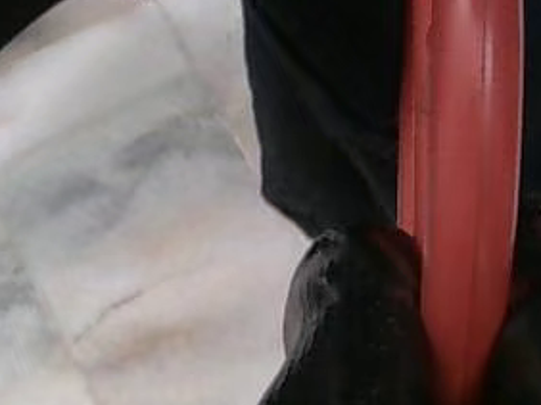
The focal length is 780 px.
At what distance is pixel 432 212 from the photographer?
7.4cm

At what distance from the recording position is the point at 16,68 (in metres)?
1.01

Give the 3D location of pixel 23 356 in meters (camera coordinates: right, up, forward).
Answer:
(-0.272, -0.173, 0.912)

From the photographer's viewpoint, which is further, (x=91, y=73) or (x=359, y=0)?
(x=91, y=73)

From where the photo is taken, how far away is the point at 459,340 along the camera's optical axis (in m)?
0.07

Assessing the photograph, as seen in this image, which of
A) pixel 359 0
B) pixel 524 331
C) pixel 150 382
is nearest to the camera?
pixel 524 331

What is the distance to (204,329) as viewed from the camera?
2.783ft

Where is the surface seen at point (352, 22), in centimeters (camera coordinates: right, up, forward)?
(1.1, 2.3, 9.9)

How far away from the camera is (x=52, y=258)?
36.62 inches

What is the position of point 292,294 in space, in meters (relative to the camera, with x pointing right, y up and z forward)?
(0.003, -0.010, 0.085)

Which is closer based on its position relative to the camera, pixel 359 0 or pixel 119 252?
pixel 359 0

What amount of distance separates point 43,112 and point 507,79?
95.9 cm

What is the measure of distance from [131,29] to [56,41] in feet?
0.33

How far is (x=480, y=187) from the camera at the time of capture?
0.07m

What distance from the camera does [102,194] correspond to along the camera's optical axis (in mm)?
928

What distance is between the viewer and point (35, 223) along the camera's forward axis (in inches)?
37.35

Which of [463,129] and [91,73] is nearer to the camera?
[463,129]

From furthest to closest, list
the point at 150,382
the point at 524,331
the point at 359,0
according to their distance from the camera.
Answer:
the point at 150,382 > the point at 359,0 > the point at 524,331

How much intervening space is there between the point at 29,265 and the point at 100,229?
0.10 metres

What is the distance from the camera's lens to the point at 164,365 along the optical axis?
0.85m

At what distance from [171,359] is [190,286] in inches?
3.16

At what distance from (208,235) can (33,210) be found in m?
0.22

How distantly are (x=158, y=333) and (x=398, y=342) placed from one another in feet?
2.69
